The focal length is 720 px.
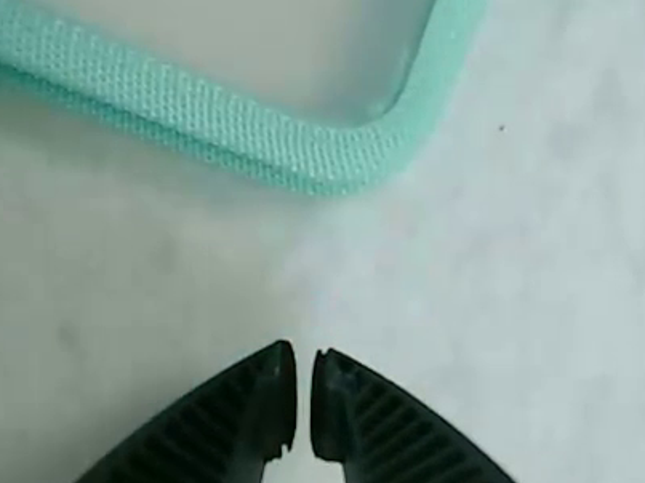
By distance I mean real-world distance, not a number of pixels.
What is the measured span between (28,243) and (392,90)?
0.294 ft

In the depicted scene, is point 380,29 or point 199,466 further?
point 380,29

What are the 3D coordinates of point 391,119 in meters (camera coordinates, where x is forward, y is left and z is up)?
(0.166, -0.016, 0.028)

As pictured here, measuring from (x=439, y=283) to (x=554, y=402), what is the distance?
0.043 m

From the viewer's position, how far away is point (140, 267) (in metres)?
0.163

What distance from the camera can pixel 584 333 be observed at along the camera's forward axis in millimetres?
186

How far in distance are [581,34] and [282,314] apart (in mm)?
109

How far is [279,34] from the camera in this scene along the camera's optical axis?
17.1 cm

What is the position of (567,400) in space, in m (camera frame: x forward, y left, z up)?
(0.183, -0.063, -0.041)

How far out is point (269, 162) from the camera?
0.161m

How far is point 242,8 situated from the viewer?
17.0 centimetres

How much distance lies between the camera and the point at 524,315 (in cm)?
18.2

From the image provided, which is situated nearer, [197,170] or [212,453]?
[212,453]

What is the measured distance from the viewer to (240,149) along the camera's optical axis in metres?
0.160

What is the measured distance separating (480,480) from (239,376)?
0.154ft

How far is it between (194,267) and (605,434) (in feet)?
0.373

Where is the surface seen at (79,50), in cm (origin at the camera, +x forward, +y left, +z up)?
(15.5, 5.0, 4.0)

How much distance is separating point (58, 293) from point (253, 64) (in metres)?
0.067

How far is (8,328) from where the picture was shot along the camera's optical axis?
157 millimetres

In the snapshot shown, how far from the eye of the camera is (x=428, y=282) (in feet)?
0.583

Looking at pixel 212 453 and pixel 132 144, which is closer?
pixel 212 453
